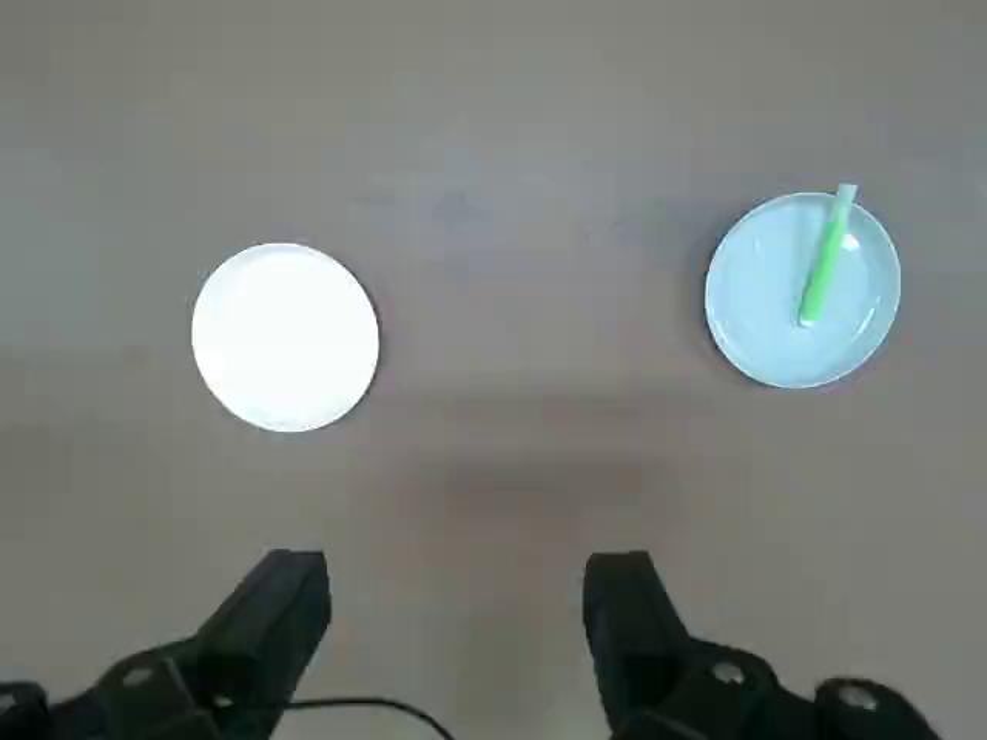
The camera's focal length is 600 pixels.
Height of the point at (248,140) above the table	0.0 centimeters
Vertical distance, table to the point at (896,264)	1.5 centimeters
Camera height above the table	59.1 centimeters
